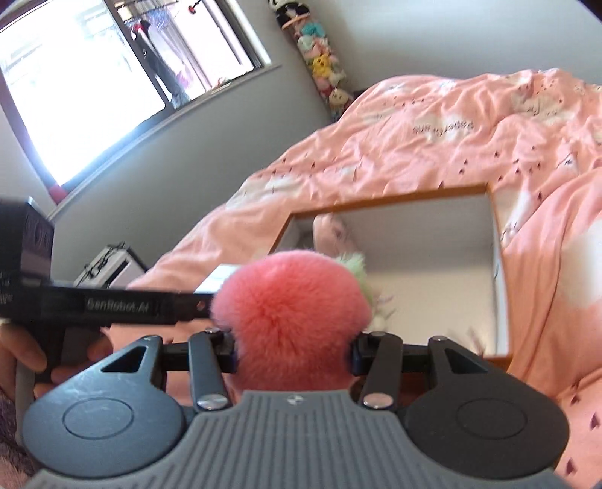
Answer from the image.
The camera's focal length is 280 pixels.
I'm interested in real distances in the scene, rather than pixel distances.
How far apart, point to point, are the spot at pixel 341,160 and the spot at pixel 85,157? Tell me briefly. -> Around 1.48 m.
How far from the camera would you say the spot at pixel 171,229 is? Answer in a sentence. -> It's 1.49 m away.
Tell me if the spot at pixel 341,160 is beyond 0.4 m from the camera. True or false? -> true
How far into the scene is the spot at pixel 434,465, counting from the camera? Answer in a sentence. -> It's 0.04 m away.
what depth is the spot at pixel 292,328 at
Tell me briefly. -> Maybe 0.10 m.
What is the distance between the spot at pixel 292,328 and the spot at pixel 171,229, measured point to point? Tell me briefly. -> Around 1.58 m, point to point.
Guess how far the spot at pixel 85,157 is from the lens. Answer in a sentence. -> I'd say 1.24 m.
